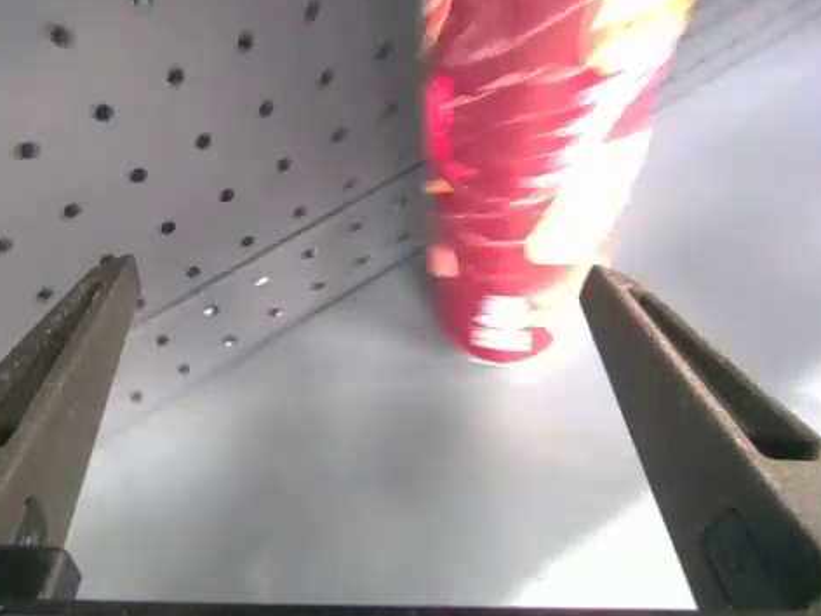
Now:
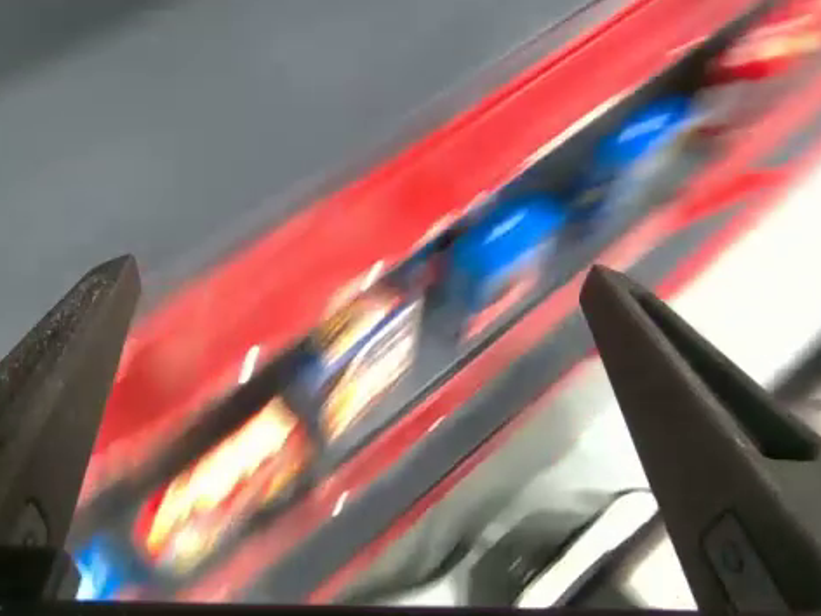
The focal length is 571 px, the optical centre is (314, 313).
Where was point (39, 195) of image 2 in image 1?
out of view
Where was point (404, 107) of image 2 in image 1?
out of view
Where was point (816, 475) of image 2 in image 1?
on the gripper
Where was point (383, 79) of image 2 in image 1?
out of view
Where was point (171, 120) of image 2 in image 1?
out of view
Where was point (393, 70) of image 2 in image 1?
out of view
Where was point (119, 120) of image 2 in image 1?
out of view
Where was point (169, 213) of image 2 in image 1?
out of view
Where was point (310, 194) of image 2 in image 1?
out of view
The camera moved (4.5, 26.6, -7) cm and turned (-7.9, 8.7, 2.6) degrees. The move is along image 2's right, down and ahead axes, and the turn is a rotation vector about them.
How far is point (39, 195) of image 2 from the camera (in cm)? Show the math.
Same point in image 1: out of view, so can't triangulate
Estimated depth ~ 20.3 cm
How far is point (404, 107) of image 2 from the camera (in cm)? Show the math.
Same point in image 1: out of view, so can't triangulate
Estimated depth ~ 22.3 cm
